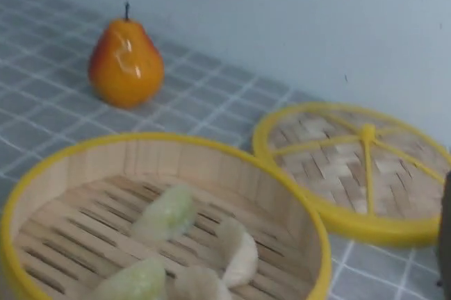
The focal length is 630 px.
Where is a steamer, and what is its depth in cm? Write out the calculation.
Pixel: (53, 189)
Edge pixels: (1, 217), (317, 217)
Span in pixels = 317 − 1 = 316 px
Physical span ≈ 22.1 cm
Depth = focal length × physical span / span in pixels = 630 × 22.1 / 316 = 44.1 cm
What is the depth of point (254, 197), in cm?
52.3
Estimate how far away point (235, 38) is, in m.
0.77
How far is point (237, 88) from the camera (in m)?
0.76
